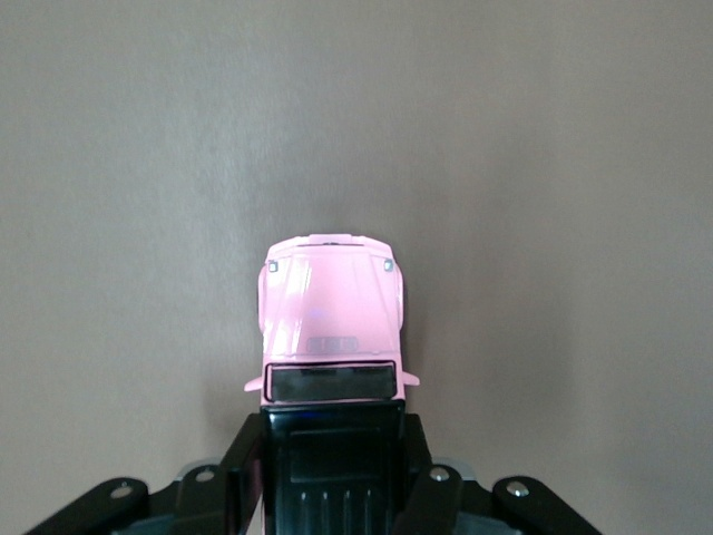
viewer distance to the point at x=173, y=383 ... 17 cm
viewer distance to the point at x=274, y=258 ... 15 cm
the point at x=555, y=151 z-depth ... 18 cm
